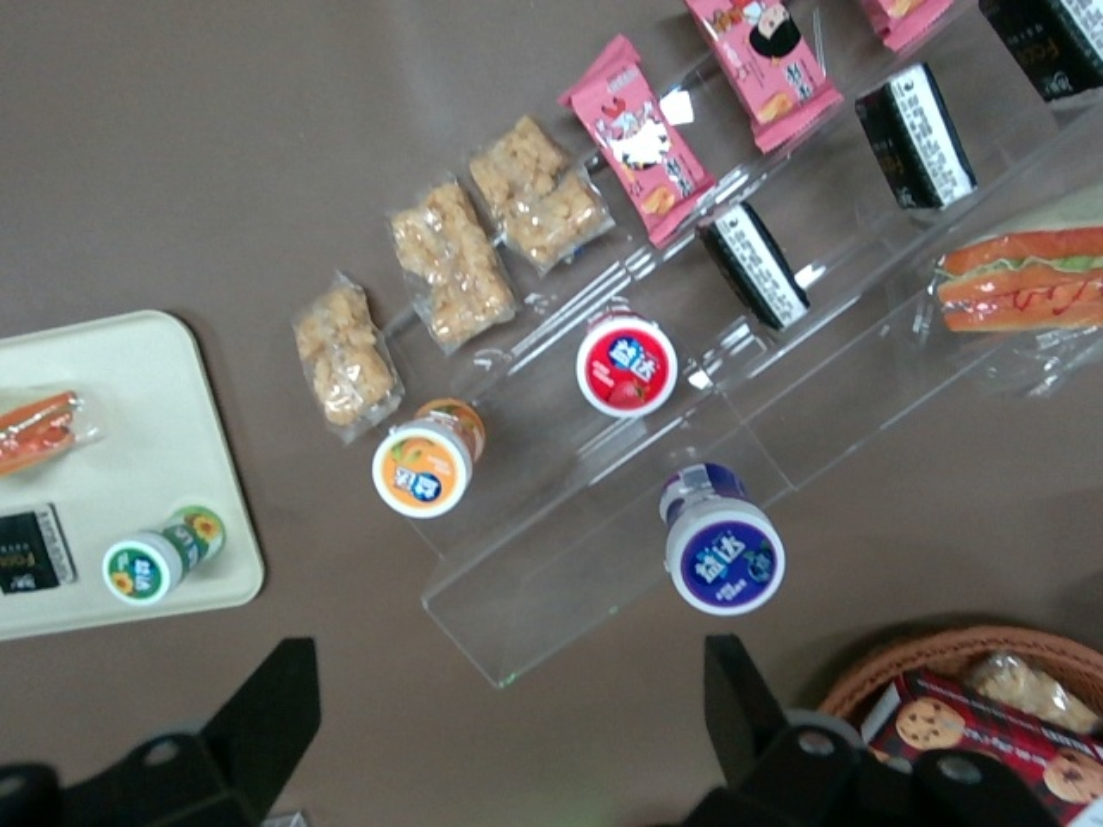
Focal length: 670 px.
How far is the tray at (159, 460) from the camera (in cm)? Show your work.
Real size ≈ 27.4 cm
Opposite edges: (91, 322), (134, 618)
Size in the image = √((134 - 91)² + (618 - 322)²) = 299 px
Depth = focal length × real size / size in the image = 670 × 27.4 / 299 = 61.4 cm
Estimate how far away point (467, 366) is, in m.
0.53
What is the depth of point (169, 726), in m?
0.64
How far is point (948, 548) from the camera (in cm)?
54.6
